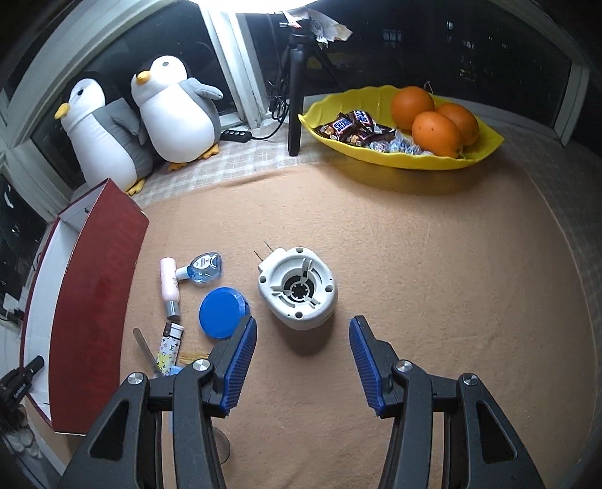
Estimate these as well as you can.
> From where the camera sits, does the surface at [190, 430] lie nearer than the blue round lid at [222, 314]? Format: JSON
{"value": true}
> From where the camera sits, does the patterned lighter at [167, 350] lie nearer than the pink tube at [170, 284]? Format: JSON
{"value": true}
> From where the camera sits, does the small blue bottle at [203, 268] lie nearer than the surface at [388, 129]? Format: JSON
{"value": true}
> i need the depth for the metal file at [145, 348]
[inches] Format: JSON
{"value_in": 8}
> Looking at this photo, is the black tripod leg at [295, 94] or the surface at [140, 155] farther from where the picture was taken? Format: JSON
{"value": "surface at [140, 155]"}
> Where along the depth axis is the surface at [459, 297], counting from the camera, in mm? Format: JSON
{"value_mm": 185}
